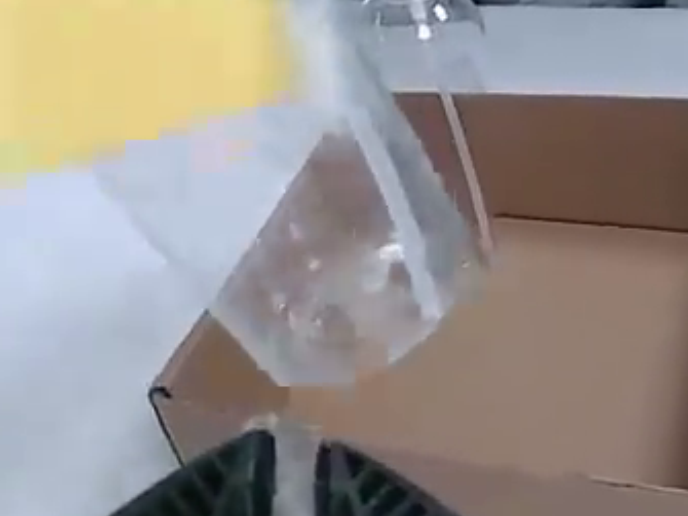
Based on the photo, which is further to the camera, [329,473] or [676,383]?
[676,383]

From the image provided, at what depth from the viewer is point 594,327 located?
12.45 inches

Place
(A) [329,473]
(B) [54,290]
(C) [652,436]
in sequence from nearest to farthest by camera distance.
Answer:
(A) [329,473] < (C) [652,436] < (B) [54,290]

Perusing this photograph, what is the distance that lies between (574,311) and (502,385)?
4.3 cm

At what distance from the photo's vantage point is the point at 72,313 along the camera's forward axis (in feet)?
1.204

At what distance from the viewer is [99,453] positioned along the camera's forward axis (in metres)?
0.297

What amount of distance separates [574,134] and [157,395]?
0.573 ft

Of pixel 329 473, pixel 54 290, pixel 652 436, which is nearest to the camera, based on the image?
pixel 329 473

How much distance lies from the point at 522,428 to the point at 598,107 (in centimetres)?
11.1

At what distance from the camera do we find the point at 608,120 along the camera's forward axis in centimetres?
31.7

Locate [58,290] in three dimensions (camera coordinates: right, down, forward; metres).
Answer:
(-0.118, 0.014, 0.381)

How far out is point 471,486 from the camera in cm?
20.6

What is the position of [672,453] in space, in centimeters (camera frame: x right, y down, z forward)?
(9.6, 5.7, 26.8)

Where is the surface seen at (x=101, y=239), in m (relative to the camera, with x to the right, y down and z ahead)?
(-0.107, -0.008, 0.410)

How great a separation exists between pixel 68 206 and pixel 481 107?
0.688 ft

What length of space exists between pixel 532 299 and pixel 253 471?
0.223 meters

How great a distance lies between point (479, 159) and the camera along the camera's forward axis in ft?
1.122

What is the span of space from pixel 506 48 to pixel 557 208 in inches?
7.57

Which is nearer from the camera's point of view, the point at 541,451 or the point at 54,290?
the point at 541,451

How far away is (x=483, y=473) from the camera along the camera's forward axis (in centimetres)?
20.2

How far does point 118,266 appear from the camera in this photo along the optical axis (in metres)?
0.391

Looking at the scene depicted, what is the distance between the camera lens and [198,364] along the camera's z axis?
0.824 feet
